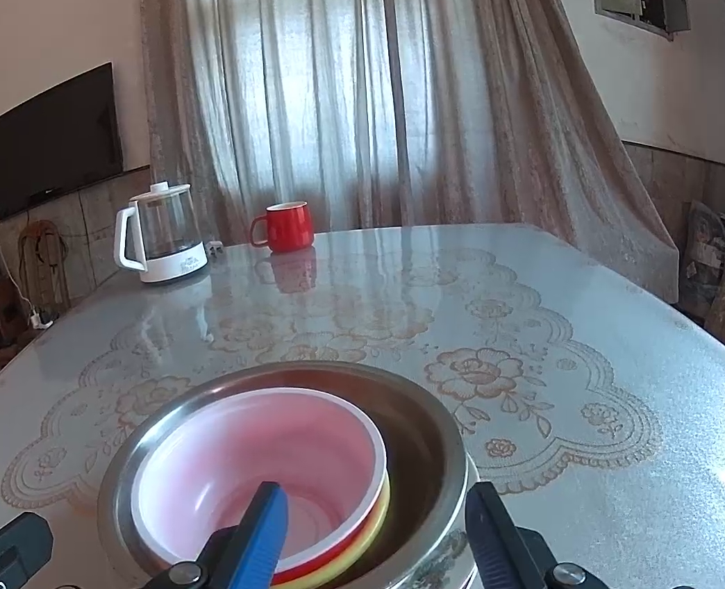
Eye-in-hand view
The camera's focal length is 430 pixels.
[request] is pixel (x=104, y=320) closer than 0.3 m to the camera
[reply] no
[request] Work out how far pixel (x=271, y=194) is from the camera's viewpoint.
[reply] approximately 1.92 m
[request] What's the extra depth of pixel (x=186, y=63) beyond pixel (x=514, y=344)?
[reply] approximately 1.27 m
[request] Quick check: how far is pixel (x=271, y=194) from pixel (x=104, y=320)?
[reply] approximately 1.42 m
